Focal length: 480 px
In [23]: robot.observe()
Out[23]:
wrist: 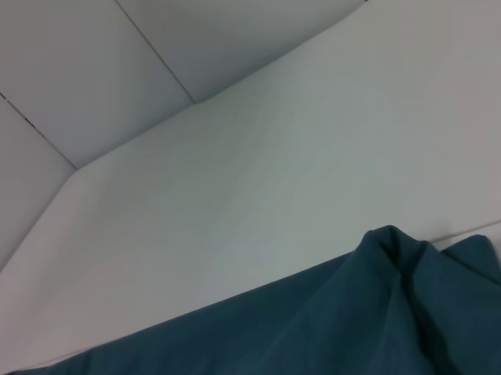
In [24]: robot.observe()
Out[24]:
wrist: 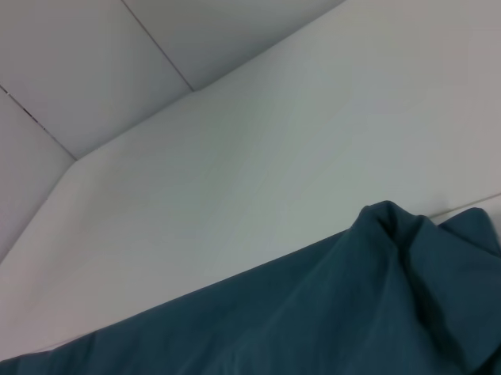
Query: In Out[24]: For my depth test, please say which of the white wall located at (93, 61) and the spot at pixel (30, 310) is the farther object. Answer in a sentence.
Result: Comparing the spot at pixel (30, 310) and the white wall located at (93, 61), the more distant object is the white wall located at (93, 61).
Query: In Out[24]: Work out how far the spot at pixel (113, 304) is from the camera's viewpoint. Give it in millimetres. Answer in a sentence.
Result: The spot at pixel (113, 304) lies at roughly 558 millimeters from the camera.
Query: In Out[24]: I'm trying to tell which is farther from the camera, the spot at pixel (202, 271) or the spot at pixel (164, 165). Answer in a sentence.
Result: When the spot at pixel (202, 271) and the spot at pixel (164, 165) are compared by camera distance, the farther is the spot at pixel (164, 165).
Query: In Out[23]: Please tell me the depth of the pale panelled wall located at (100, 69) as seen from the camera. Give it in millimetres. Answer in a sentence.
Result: Relative to the camera, the pale panelled wall located at (100, 69) sits at a depth of 1013 millimeters.
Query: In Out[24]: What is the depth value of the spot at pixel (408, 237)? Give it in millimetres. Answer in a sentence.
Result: The camera depth at the spot at pixel (408, 237) is 304 millimeters.
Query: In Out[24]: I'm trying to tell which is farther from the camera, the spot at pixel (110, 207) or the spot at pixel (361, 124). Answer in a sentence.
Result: Between the spot at pixel (110, 207) and the spot at pixel (361, 124), the greater distance from the camera belongs to the spot at pixel (110, 207).
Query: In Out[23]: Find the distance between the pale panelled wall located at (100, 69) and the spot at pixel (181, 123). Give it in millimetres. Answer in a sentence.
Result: Going straight from the pale panelled wall located at (100, 69) to the spot at pixel (181, 123) covers 207 millimeters.
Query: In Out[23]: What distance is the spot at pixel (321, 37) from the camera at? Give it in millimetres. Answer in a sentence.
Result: Along the camera's viewing axis, the spot at pixel (321, 37) is 849 millimeters out.
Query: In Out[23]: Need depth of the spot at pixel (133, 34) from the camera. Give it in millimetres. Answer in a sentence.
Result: Seen from the camera, the spot at pixel (133, 34) lies at a depth of 948 millimeters.
